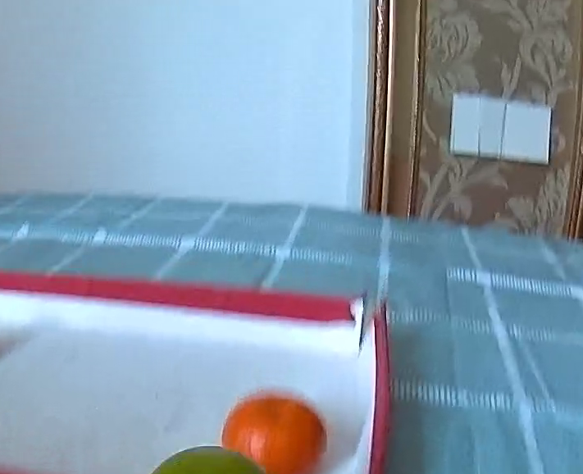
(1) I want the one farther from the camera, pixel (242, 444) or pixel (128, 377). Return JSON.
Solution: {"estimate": "pixel (128, 377)"}
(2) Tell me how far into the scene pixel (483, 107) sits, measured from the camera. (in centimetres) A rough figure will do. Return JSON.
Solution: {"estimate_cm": 89}
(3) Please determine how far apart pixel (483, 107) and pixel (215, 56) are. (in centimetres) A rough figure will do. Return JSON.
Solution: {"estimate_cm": 41}
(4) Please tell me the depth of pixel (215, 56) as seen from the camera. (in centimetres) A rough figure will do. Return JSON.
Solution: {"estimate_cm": 91}
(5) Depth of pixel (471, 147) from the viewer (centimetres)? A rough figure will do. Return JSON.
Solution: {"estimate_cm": 90}
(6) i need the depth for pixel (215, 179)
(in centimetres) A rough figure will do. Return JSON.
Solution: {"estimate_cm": 96}
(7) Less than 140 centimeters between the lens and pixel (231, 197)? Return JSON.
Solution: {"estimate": true}
